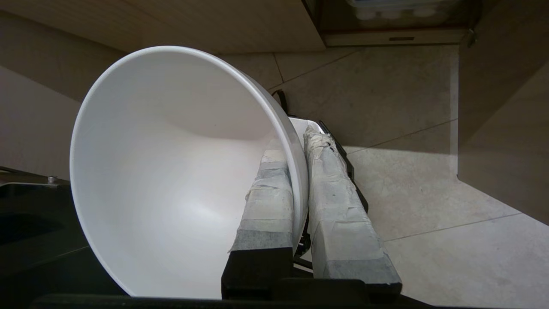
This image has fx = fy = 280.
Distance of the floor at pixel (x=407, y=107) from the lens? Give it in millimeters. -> Looks like 929 mm.
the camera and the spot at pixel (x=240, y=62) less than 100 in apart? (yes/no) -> yes
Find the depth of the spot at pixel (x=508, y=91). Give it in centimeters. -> 53.3 cm from the camera.
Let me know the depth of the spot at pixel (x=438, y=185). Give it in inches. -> It's 35.9 in away.
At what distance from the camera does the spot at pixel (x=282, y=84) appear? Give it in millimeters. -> Roughly 1073 mm.
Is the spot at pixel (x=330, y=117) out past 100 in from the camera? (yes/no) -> no
